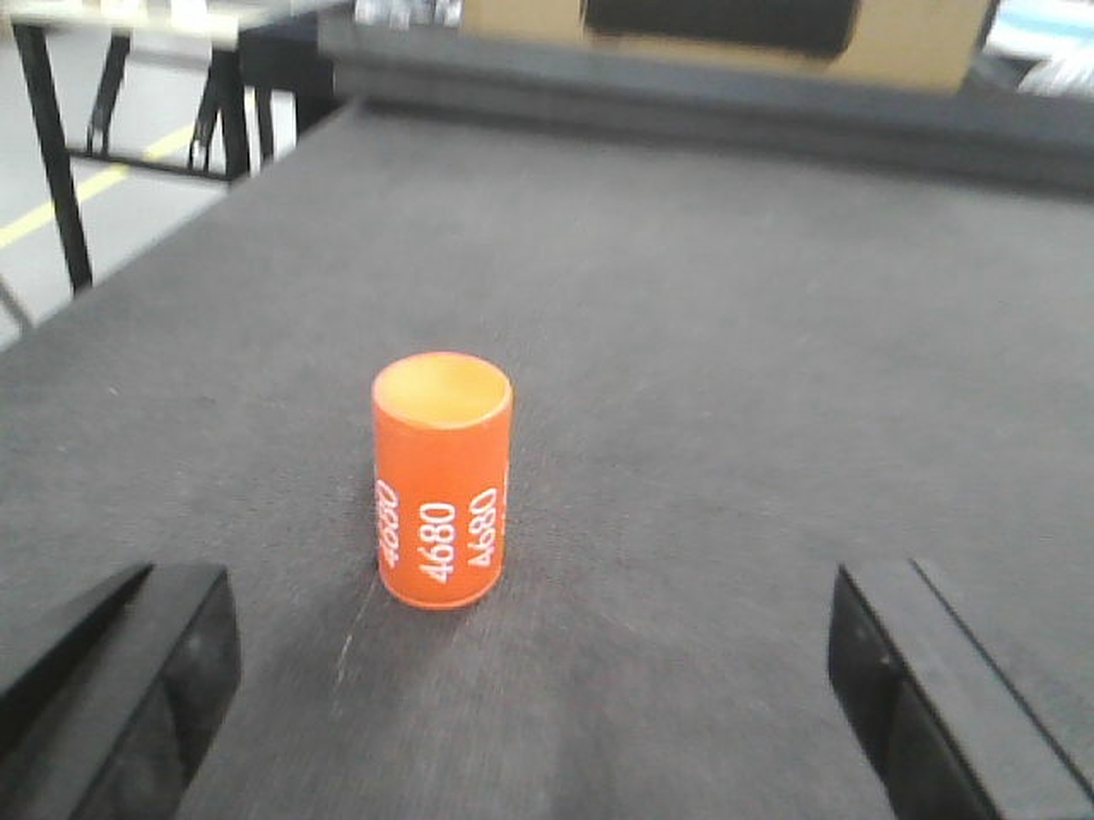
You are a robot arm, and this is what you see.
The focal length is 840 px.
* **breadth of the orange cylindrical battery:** 0.04 metres.
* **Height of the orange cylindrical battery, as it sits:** 0.08 metres.
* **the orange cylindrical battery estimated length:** 0.09 metres.
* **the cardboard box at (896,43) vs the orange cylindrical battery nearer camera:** The orange cylindrical battery.
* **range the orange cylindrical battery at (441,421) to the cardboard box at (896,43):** 0.67 metres.
